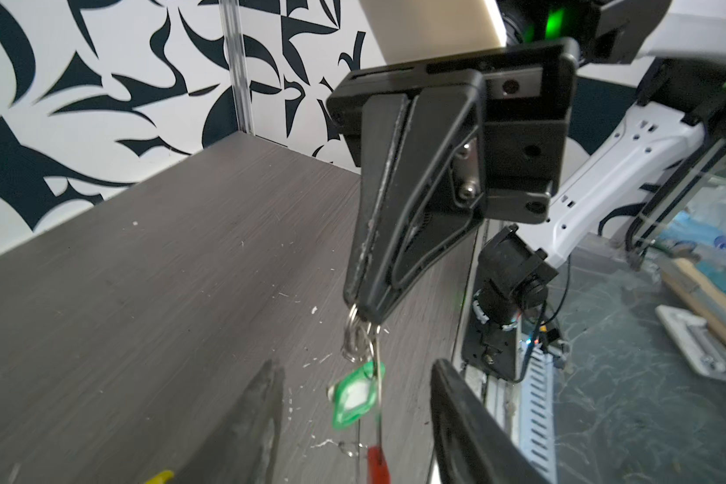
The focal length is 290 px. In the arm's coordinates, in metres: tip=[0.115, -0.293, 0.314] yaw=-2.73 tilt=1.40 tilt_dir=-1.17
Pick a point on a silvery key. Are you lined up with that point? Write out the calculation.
Silvery key: pixel (351, 338)
Going straight down, the gripper lands at: (351, 383)
Offset right in the image ≈ 0.000 m
Offset up in the image ≈ 0.009 m
Image right, in the arm's axes = (cos(yaw), sin(yaw)) = (cos(-2.73), sin(-2.73)) = (-0.916, -0.400)
Image up, in the arm's axes = (-sin(yaw), cos(yaw)) = (0.400, -0.916)
Move = offset right × image right + offset up × image up = 0.000 × (-0.916, -0.400) + 0.009 × (0.400, -0.916) = (0.004, -0.008) m
New position = tip + move = (0.115, -0.293) + (0.004, -0.008) = (0.119, -0.301) m
Distance to move = √(0.004² + (-0.008)²) = 0.009 m
Lined up (within 0.02 m)? 0.009 < 0.02, so yes
